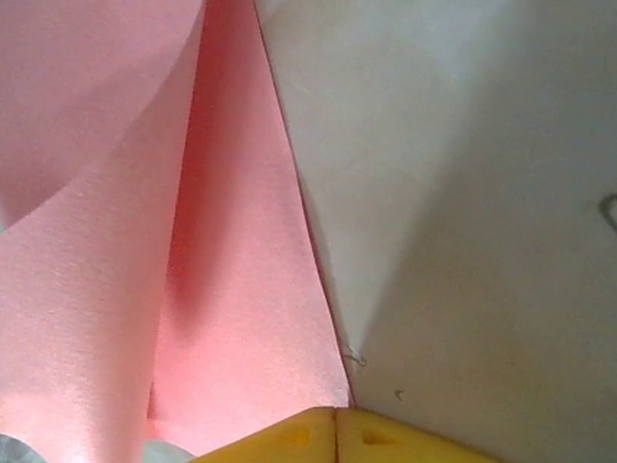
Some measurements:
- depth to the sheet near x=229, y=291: 9.8 centimeters
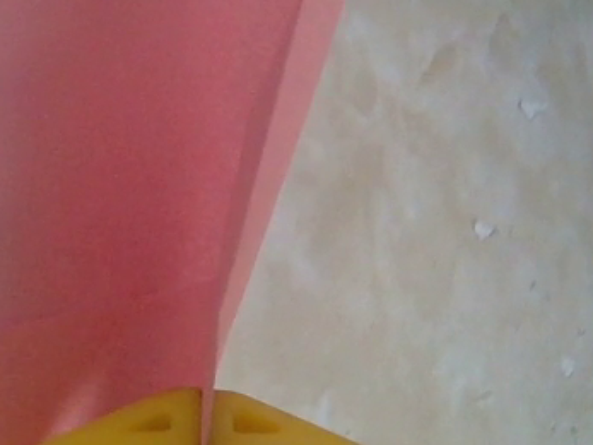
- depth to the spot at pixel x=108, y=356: 10.6 centimeters
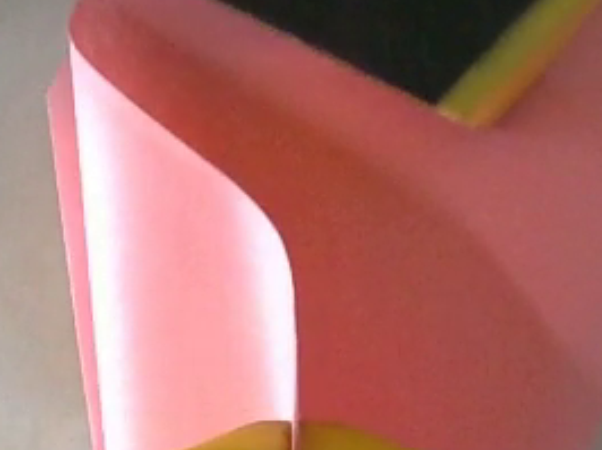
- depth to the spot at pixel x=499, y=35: 9.2 centimeters
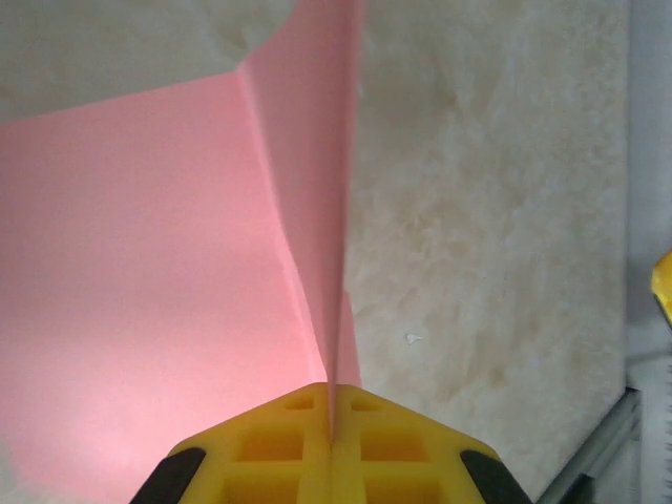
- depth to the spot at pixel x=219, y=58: 16.2 centimeters
